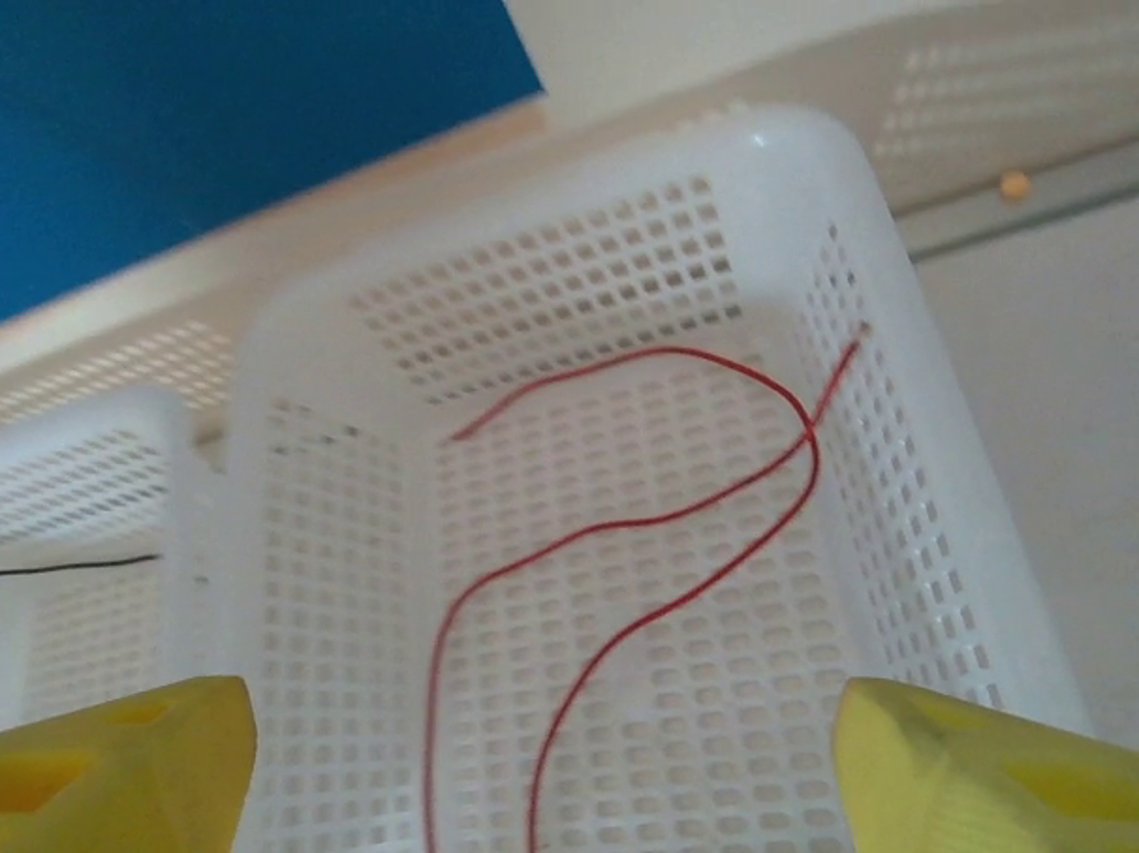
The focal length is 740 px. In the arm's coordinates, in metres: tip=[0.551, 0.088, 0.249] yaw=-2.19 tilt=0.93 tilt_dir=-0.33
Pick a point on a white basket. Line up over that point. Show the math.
White basket: at (96, 480)
Going straight down, the gripper lands at: (747, 755)
Offset right in the image ≈ -0.313 m
Offset up in the image ≈ 0.134 m
Image right, in the arm's axes = (cos(yaw), sin(yaw)) = (cos(-2.19), sin(-2.19)) = (-0.580, -0.814)
Image up, in the arm's axes = (-sin(yaw), cos(yaw)) = (0.814, -0.580)
Move = offset right × image right + offset up × image up = -0.313 × (-0.580, -0.814) + 0.134 × (0.814, -0.580) = (0.291, 0.177) m
Goal = tip + move = (0.551, 0.088) + (0.291, 0.177) = (0.842, 0.265) m
Length of the move = √(0.291² + 0.177²) = 0.341 m
Lined up before moving (within 0.02 m)? 0.341 ≥ 0.02, so no
